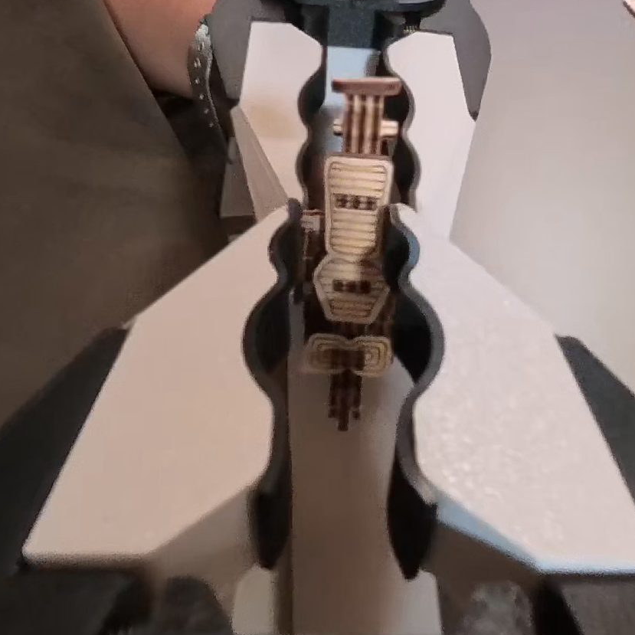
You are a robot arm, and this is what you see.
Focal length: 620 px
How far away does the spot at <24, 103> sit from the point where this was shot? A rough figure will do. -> 0.25 meters
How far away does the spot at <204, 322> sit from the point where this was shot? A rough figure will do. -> 0.10 meters
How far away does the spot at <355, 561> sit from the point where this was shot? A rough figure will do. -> 0.22 meters
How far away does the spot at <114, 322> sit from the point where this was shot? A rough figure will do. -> 0.26 meters
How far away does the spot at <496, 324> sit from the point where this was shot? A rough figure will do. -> 0.10 meters
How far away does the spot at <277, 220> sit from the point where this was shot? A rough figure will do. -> 0.12 meters
